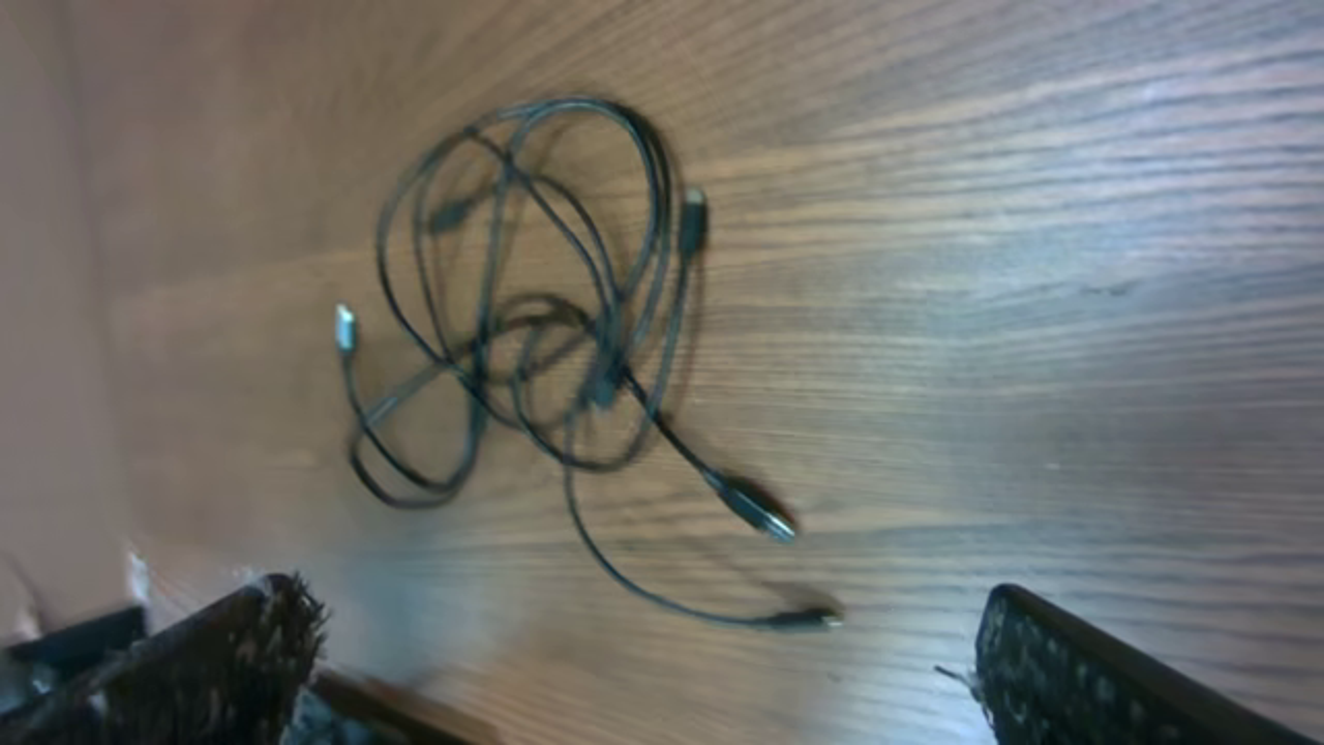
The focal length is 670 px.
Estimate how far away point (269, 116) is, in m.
0.552
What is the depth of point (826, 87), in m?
0.287
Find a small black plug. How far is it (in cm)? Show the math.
Location: (751, 503)
Edges: (711, 472), (792, 535)
Size in the image = sqrt((792 - 711)^2 + (535 - 472)^2) = 103 px
True size ≈ 5.0 cm
Distance = focal length * true size / size in the image = 670 * 5.0 / 103 = 32.5 cm
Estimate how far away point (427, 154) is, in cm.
44.1
